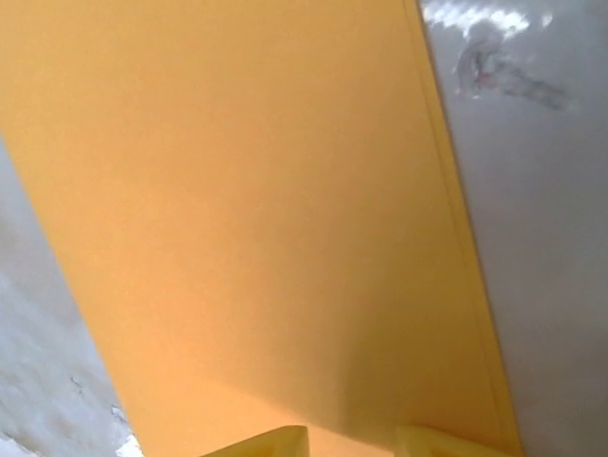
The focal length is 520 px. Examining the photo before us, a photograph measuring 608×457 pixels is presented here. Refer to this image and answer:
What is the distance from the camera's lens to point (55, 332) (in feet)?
0.46

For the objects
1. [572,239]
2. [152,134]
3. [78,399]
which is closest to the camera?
[572,239]

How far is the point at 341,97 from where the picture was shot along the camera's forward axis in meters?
0.07

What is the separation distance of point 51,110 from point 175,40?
0.120 ft

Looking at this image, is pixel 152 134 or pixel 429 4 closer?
pixel 429 4

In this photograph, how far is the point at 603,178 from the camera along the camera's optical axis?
0.06m

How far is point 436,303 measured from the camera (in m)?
0.07

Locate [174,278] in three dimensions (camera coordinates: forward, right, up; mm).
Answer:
(104, -25, -10)

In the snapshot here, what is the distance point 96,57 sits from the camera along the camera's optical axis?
0.09 m

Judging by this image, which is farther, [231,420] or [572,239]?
[231,420]

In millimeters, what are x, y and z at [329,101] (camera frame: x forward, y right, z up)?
(73, 4, 18)

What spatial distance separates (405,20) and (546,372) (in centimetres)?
5.2

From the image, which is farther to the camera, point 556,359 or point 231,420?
point 231,420

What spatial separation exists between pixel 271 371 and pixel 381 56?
0.06 meters

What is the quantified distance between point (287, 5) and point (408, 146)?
0.082 ft

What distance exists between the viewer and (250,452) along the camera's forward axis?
79mm

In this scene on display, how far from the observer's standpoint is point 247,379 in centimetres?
10.3

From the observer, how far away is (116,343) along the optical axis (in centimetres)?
12.4

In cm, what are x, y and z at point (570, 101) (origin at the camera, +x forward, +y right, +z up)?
(5.9, 3.1, 1.5)

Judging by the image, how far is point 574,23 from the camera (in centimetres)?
5.6

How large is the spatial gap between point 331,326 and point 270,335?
0.046 ft

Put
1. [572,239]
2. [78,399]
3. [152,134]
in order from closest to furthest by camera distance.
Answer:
[572,239] → [152,134] → [78,399]
